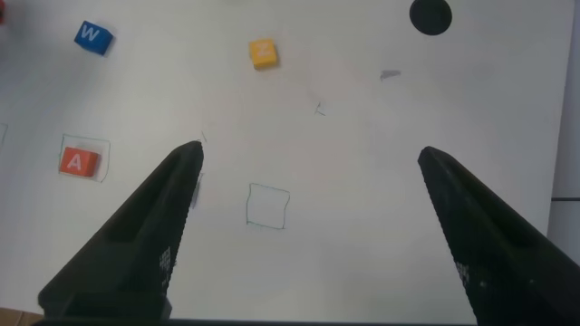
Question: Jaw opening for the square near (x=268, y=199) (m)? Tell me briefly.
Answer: The width across the square near (x=268, y=199) works out to 0.047 metres.

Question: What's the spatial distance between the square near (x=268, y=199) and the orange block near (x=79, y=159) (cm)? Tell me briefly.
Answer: The distance from the square near (x=268, y=199) to the orange block near (x=79, y=159) is 22.4 centimetres.

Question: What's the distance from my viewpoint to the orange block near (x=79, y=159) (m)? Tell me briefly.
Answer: The orange block near (x=79, y=159) lies at roughly 0.336 metres from the camera.

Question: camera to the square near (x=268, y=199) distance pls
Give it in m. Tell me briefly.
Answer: The square near (x=268, y=199) lies at roughly 0.361 metres from the camera.

